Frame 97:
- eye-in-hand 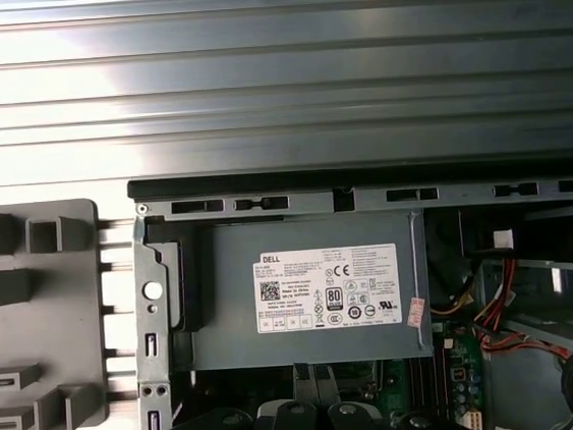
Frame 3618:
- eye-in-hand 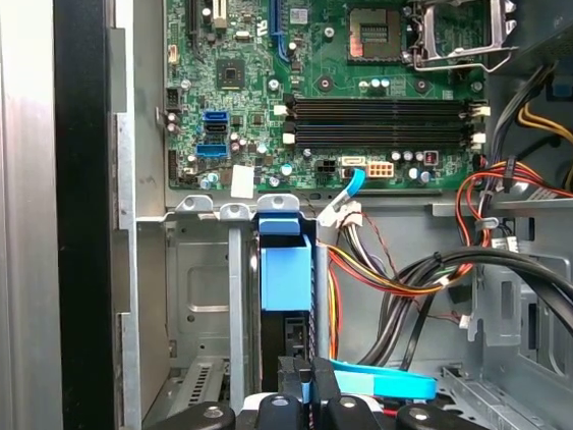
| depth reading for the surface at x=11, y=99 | 315 millimetres |
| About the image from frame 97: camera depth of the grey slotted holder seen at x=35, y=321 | 360 millimetres |
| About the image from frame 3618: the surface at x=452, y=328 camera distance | 332 millimetres |
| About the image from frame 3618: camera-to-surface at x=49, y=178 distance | 318 millimetres |
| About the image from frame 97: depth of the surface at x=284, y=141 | 382 millimetres |
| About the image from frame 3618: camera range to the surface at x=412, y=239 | 329 millimetres |
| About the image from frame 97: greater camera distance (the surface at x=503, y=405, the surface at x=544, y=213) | The surface at x=503, y=405 |
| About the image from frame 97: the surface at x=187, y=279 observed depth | 205 millimetres |
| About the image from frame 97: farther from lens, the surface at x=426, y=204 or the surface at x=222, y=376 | The surface at x=222, y=376 |
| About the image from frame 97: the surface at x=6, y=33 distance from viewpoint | 386 millimetres |
